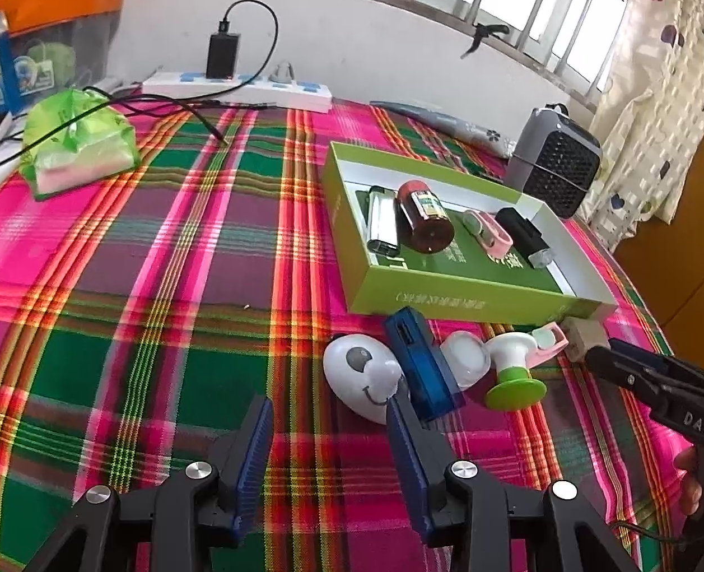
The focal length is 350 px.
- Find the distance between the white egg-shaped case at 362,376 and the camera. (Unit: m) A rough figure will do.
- Around 0.13 metres.
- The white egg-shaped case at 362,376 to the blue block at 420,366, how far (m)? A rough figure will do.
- Around 0.03 metres.
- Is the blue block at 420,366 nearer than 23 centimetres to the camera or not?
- Yes.
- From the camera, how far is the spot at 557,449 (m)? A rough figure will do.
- Around 0.16 metres.
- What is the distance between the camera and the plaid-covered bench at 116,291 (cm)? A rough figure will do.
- Around 15 centimetres.
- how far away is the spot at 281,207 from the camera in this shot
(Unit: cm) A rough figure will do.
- Around 23 centimetres.
